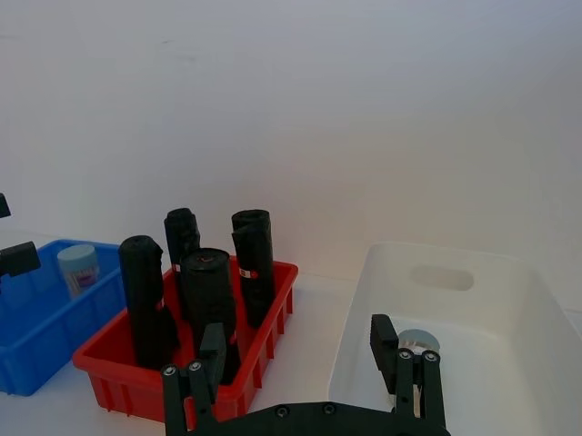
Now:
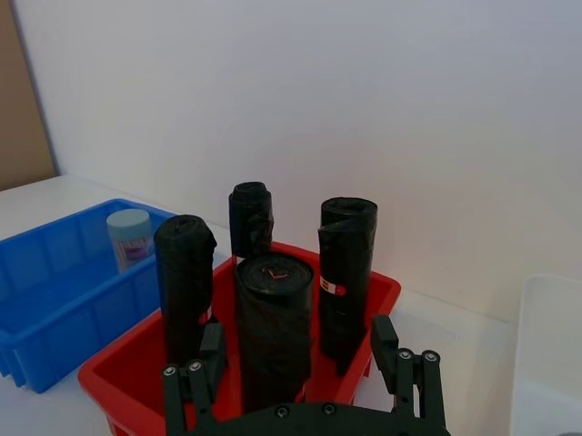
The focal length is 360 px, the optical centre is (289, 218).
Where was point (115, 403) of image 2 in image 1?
[105, 369]
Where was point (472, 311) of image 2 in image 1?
[355, 281]
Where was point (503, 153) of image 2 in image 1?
[351, 168]
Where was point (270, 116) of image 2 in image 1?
[186, 157]
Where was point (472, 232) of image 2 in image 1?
[343, 224]
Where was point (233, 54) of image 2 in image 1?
[149, 111]
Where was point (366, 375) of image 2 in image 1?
[281, 333]
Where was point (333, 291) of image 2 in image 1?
[249, 276]
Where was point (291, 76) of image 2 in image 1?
[199, 126]
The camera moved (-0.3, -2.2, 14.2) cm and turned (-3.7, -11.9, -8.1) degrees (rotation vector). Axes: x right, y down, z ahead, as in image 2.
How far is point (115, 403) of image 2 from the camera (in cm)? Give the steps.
Match in image 1: (105, 369)
Lens distortion: small
With the camera's turn undone = (105, 369) rotated by (3.7, 11.9, 8.1) degrees = (179, 312)
Parallax in y = 312 − 403 = -91 px
Pixels from centre = 312 − 218 = 94 px
Depth = (focal length × move down − pixels from centre × move ahead) ÷ parallax = (360 × (-2.2) − 94 × 14.2) ÷ (-91) = (-792 − 1334.8) ÷ (-91) = -2126.8 ÷ (-91) = 23.4 cm
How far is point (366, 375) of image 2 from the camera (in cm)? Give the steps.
Match in image 1: (281, 333)
Lens distortion: small
With the camera's turn undone = (281, 333) rotated by (3.7, 11.9, 8.1) degrees = (341, 312)
Parallax in y = 312 − 375 = -63 px
Pixels from centre = 312 − 218 = 94 px
Depth = (focal length × move down − pixels from centre × move ahead) ÷ parallax = (360 × (-2.2) − 94 × 14.2) ÷ (-63) = (-792 − 1334.8) ÷ (-63) = -2126.8 ÷ (-63) = 33.8 cm
